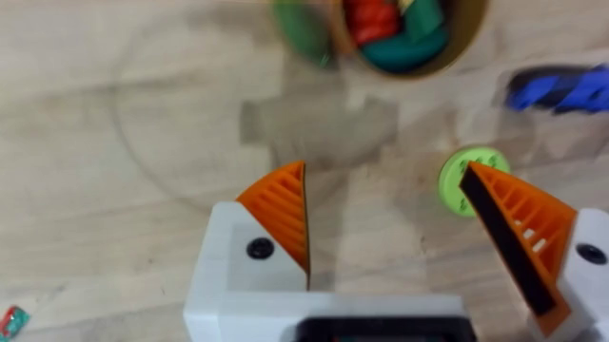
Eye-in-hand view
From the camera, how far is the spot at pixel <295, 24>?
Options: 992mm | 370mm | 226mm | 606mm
370mm
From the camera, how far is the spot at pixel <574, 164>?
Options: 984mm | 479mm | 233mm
479mm
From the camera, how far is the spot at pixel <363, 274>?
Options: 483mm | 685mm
483mm
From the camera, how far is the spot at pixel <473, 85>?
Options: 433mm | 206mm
433mm
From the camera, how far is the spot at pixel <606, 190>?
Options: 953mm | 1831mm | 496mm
496mm
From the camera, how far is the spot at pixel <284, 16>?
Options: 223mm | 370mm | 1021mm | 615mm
370mm
